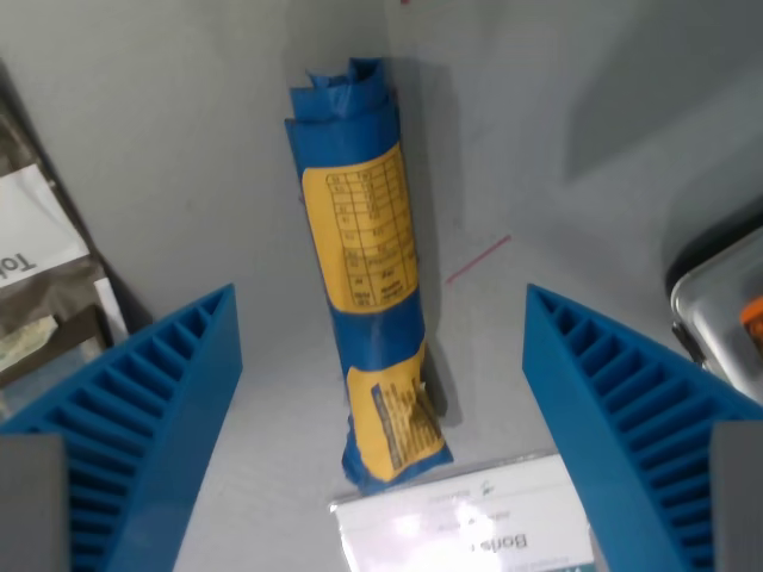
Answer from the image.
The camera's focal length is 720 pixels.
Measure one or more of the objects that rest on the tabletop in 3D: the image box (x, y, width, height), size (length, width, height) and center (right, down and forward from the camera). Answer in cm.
1. blue rolled snack wrapper: [286, 60, 166, 432]; [14.7, 3.7, 3.3]; [-0.4, 0.2, 24.9] cm

